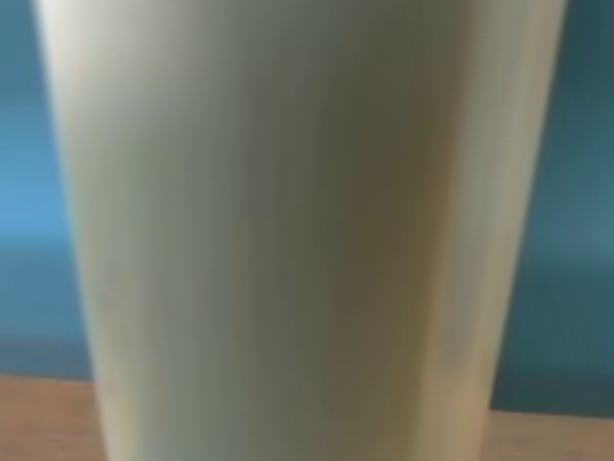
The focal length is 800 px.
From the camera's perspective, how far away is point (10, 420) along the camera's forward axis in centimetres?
32.6

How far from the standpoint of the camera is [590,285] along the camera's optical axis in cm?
6.2

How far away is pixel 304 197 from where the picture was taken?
0.05 meters

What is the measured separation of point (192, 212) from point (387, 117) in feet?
0.04

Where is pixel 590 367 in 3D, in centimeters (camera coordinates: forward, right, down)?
(6.6, 2.3, 1.1)

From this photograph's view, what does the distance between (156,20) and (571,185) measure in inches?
1.31

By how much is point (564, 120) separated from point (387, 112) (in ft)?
0.06

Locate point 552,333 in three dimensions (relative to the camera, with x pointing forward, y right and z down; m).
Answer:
(0.065, 0.020, 0.008)

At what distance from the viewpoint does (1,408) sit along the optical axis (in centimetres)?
33.0

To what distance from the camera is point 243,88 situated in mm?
44

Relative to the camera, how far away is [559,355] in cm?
6.6

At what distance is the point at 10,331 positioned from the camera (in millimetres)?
76

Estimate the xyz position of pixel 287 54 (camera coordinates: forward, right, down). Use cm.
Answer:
(4.3, -0.1, -1.0)

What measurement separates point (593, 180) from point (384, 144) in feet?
0.07

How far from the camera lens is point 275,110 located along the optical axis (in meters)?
0.04

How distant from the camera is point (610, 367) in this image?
6.6 cm
